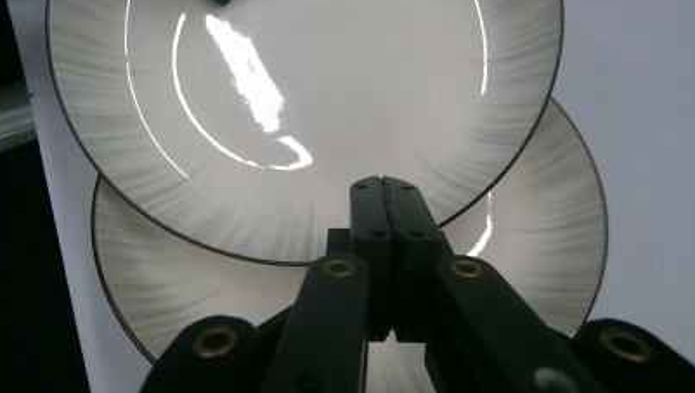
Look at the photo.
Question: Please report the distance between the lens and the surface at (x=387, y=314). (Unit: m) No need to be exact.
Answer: ~0.08 m

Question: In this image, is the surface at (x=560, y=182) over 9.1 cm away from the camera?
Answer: yes

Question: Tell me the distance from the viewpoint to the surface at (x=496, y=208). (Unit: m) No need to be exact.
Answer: ~0.16 m

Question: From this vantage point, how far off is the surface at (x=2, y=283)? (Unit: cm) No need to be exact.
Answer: ~14 cm

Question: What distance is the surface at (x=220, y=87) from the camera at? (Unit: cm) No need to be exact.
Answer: ~15 cm

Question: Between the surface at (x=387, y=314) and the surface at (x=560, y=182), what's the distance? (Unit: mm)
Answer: ~104 mm

